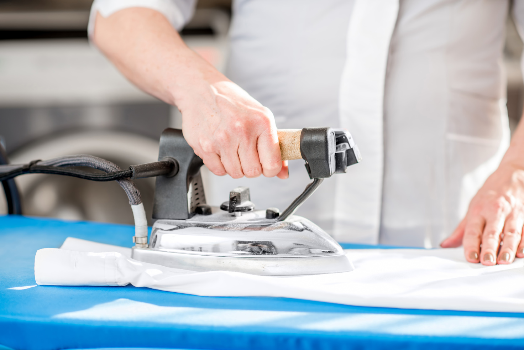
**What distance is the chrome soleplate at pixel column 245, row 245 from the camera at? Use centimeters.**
54.7

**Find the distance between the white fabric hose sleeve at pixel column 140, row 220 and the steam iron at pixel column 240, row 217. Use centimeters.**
10.5

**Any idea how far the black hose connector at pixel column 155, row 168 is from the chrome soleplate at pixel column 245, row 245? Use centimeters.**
12.2

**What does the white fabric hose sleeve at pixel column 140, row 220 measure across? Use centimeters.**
1.3

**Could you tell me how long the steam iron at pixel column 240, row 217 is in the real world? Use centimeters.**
24.3

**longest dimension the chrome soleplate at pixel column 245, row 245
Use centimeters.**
21.2

